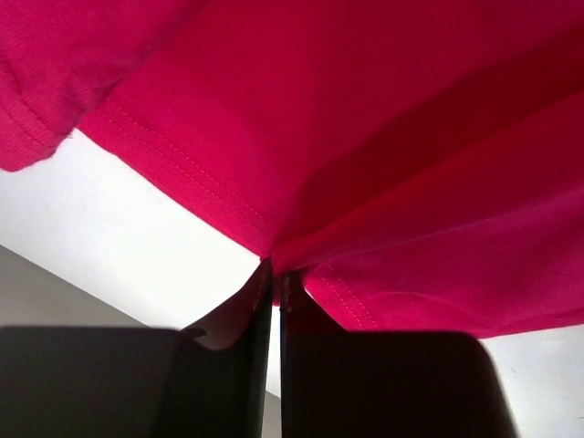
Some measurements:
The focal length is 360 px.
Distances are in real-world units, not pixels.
The segment joining the spot at 422,359 and the spot at 143,330 has a length of 26mm.
The distance between the lens and the spot at 433,112 is 90mm.
In terms of distance to the camera, between the spot at 422,359 and the spot at 109,172 the larger belongs to the spot at 109,172.
Measured from the camera, the spot at 211,91 is 102mm away.
In camera coordinates, the spot at 552,28 has a depth of 71mm.
From the lens, the spot at 278,249 is about 144mm away.
Going straight from the spot at 552,28 to the spot at 278,249 covers 106mm.
